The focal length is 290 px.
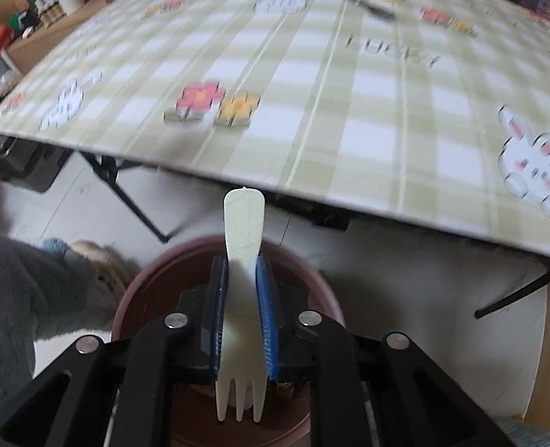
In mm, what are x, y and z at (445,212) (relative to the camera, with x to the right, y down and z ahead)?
(99, -4, 145)

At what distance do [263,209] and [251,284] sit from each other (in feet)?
0.132

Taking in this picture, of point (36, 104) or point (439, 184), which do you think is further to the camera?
point (36, 104)

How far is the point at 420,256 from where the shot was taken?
0.625 m

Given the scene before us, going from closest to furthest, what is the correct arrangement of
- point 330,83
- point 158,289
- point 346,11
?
point 330,83 → point 346,11 → point 158,289

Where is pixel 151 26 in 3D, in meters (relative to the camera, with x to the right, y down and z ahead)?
(-0.176, -0.290, 0.320)

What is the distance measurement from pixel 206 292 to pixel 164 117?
0.171 metres

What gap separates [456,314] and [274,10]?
0.689m

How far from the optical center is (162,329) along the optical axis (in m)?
0.073

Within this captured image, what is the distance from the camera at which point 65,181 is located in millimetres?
878

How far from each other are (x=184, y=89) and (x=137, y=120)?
50 mm

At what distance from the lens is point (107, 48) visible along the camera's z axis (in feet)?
1.032

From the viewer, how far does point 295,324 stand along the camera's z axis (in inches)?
3.22

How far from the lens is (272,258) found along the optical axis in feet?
1.058

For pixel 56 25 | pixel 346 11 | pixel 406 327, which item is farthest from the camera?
pixel 56 25

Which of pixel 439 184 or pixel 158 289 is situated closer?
pixel 439 184

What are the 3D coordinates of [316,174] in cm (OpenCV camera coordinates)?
(2.5, -2.8, 16.6)

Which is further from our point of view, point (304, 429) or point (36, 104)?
point (36, 104)

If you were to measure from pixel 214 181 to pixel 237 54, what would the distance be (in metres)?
0.146

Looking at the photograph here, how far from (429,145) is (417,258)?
53.6cm

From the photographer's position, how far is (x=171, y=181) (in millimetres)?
811

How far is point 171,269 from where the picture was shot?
13.11 inches

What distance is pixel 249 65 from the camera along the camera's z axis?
8.94 inches
